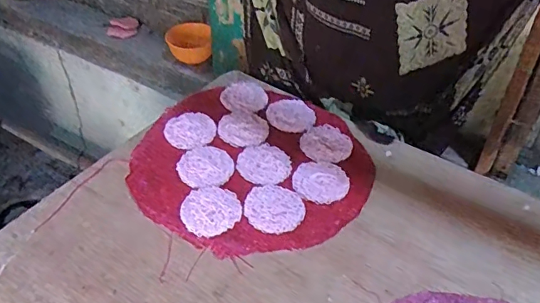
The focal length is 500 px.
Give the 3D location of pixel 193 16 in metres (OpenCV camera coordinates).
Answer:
(-0.179, -0.317, 1.164)

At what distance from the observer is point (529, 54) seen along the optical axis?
67.3 centimetres

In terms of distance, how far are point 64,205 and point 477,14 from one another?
1.951 feet

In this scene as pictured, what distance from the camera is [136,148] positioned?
73.9cm

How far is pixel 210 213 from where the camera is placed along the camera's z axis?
0.640m

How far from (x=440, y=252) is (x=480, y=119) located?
1.019 ft

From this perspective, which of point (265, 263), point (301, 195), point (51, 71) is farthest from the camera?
point (51, 71)

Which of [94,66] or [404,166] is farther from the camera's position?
[94,66]

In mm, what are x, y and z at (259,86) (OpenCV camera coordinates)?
(-19, -115, 872)

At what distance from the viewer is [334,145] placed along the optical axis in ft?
2.487

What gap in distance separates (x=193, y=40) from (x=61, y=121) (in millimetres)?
587

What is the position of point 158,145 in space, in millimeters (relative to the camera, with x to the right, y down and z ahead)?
(-167, -9, 741)

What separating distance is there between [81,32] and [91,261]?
79.6cm

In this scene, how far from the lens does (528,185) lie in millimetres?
840

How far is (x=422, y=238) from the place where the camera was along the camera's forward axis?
0.640 metres

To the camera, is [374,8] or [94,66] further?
[94,66]

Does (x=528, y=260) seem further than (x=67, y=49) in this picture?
No

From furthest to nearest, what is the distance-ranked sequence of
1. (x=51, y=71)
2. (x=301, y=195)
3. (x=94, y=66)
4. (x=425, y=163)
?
1. (x=51, y=71)
2. (x=94, y=66)
3. (x=425, y=163)
4. (x=301, y=195)

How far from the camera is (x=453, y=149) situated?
82.5 cm

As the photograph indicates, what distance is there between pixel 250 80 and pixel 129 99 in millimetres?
463

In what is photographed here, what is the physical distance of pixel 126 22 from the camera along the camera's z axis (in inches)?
47.60

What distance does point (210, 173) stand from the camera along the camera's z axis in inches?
27.24

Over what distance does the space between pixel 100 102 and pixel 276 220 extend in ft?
2.769
